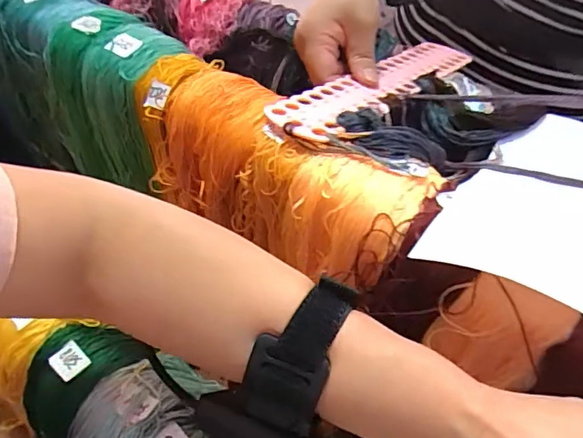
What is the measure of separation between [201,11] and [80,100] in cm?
21.7

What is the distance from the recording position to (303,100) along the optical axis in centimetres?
39.3

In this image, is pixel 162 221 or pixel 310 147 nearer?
pixel 162 221

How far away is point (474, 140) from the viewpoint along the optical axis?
1.395 feet

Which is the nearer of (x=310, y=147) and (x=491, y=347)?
(x=491, y=347)

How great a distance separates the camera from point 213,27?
0.587m

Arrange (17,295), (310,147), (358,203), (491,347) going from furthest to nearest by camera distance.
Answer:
(310,147) > (358,203) > (491,347) > (17,295)

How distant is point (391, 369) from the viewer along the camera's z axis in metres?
0.214

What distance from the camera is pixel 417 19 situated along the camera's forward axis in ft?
1.959

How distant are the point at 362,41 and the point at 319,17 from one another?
4.3 cm

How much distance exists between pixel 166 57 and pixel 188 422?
286 millimetres

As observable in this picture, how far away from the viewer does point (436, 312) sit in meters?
0.297

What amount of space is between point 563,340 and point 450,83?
10.95 inches

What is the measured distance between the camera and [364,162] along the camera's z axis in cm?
33.6

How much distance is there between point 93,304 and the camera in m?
0.238

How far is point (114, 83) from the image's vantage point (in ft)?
1.400

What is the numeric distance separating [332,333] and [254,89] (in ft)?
0.761

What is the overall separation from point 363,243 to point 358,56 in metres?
0.197

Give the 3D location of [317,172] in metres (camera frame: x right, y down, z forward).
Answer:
(0.018, -0.032, 0.343)

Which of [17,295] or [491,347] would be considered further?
[491,347]

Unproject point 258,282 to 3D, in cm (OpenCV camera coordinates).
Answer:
(-1.5, 2.9, 23.1)

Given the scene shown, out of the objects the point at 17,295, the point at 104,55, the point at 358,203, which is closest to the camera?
the point at 17,295

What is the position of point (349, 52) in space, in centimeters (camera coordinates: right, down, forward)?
(5.0, -14.5, 43.4)
